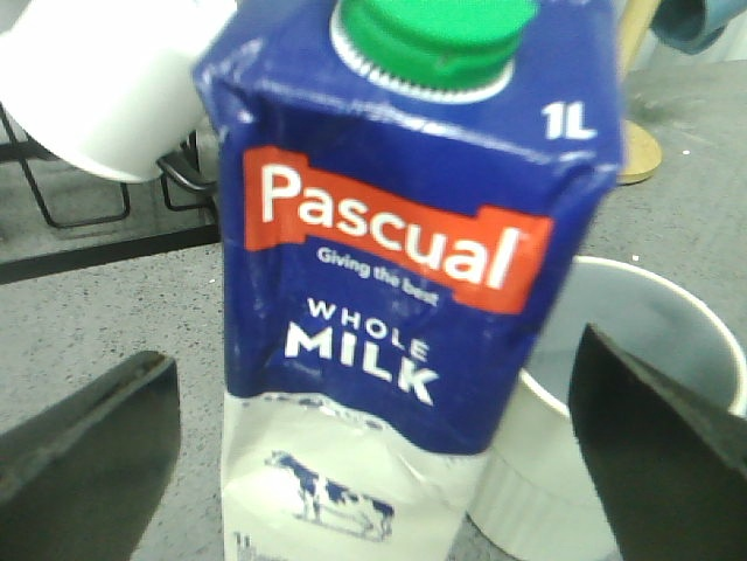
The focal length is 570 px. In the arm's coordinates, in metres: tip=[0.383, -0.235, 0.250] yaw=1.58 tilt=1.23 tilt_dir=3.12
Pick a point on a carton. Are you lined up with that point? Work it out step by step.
Carton: at (398, 291)
Going straight down, the gripper lands at: (346, 535)
Offset right in the picture ≈ 0.001 m
Offset up in the picture ≈ 0.008 m
Picture right, in the arm's axes = (cos(yaw), sin(yaw)) = (cos(1.58), sin(1.58)) = (-0.009, 1.000)
Picture up, in the arm's axes = (-sin(yaw), cos(yaw)) = (-1.000, -0.009)
Move = offset right · picture right + offset up · picture up = 0.001 · (-0.009, 1.000) + 0.008 · (-1.000, -0.009) = (-0.008, 0.001) m
New position = tip + move = (0.383, -0.235) + (-0.008, 0.001) = (0.375, -0.234) m
Distance to move = √((-0.008)² + 0.001²) = 0.008 m
Lined up (within 0.02 m)? 0.008 < 0.02, so yes
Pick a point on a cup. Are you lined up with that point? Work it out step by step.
Cup: at (539, 479)
Going straight down, the gripper lands at: (346, 535)
Offset right in the picture ≈ 0.065 m
Offset up in the picture ≈ 0.032 m
Picture right, in the arm's axes = (cos(yaw), sin(yaw)) = (cos(1.58), sin(1.58)) = (-0.009, 1.000)
Picture up, in the arm's axes = (-sin(yaw), cos(yaw)) = (-1.000, -0.009)
Move = offset right · picture right + offset up · picture up = 0.065 · (-0.009, 1.000) + 0.032 · (-1.000, -0.009) = (-0.033, 0.065) m
New position = tip + move = (0.383, -0.235) + (-0.033, 0.065) = (0.350, -0.170) m
Distance to move = √((-0.033)² + 0.065²) = 0.073 m
Lined up (within 0.02 m)? 0.073 ≥ 0.02, so no
